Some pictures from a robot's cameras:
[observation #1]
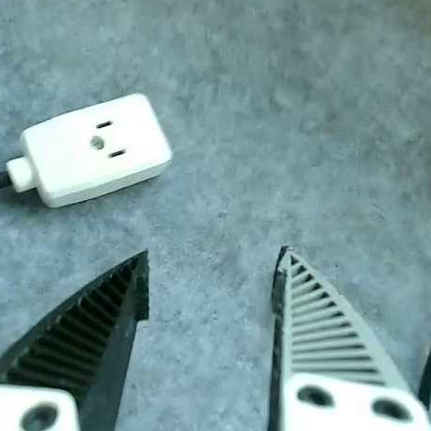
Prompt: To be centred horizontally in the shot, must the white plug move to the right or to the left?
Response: right

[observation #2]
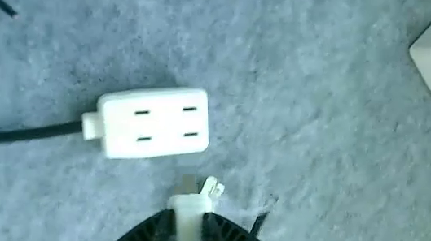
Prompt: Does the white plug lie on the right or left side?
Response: left

